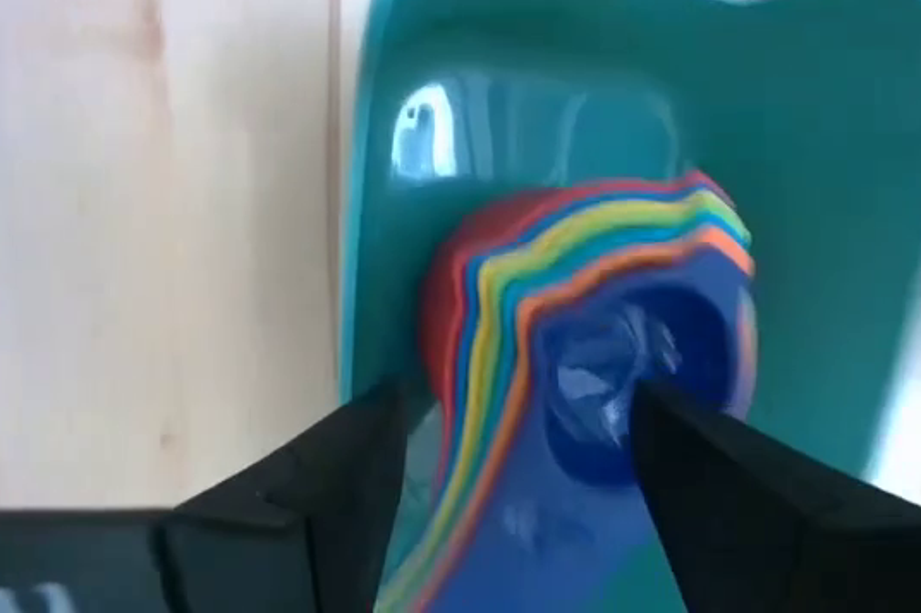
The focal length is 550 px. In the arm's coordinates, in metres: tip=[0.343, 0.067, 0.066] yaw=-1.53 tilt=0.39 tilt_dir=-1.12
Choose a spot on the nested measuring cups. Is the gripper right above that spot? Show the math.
Nested measuring cups: at (602, 321)
Going straight down, the gripper lands at: (517, 394)
Offset right in the picture ~ 0.017 m
Offset up in the picture ~ 0.014 m
Picture right, in the arm's axes = (cos(yaw), sin(yaw)) = (cos(-1.53), sin(-1.53)) = (0.041, -0.999)
Picture up, in the arm's axes = (-sin(yaw), cos(yaw)) = (0.999, 0.041)
Move = offset right * picture right + offset up * picture up = 0.017 * (0.041, -0.999) + 0.014 * (0.999, 0.041) = (0.015, -0.016) m
Target = tip + move = (0.343, 0.067) + (0.015, -0.016) = (0.358, 0.051) m
Length of the move = sqrt(0.015**2 + (-0.016)**2) = 0.022 m
Lined up (within 0.02 m)? 0.022 >= 0.02, so no
